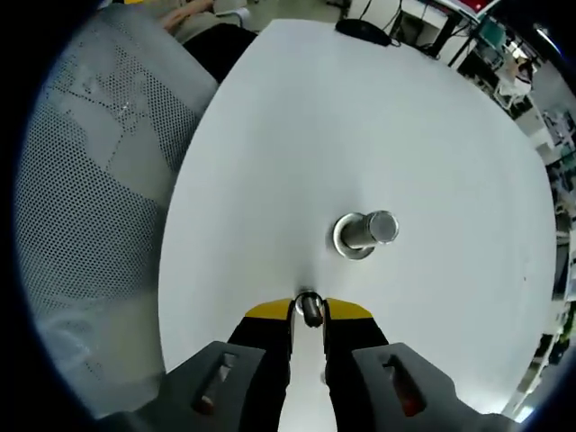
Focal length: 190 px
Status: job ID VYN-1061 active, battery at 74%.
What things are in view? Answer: A white tabletop, a metal cylinder with a round base, a small metal piece between black and yellow gripper fingers, a grey perforated surface, and a cluttered room behind.
Along the optical axis, what's the offset from the spot at pixel (158, 139) to the table seen at (432, 117), in centimetres? Answer: 3.6 cm
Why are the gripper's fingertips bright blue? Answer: They aren't blue; the fingertips have yellow on them.
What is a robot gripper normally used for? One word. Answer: Grasping
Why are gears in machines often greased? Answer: Grease reduces friction and wear between the gear teeth.
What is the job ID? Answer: The job ID is VYN-1061.
How far is the stud seen at (367, 231) from where the picture was taken, in centimetres? Answer: 9.6 cm
